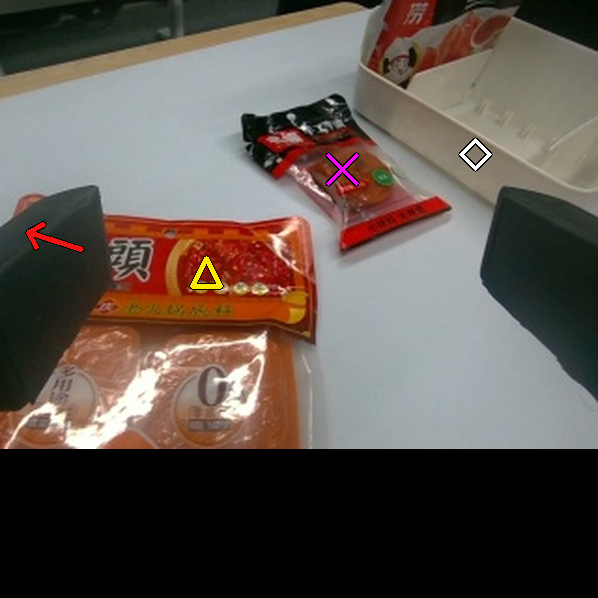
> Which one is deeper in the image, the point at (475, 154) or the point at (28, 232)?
The point at (475, 154)
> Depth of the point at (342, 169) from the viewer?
313mm
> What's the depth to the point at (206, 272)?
245mm
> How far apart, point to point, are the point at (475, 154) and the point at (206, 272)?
223mm
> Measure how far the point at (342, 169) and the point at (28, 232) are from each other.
264mm
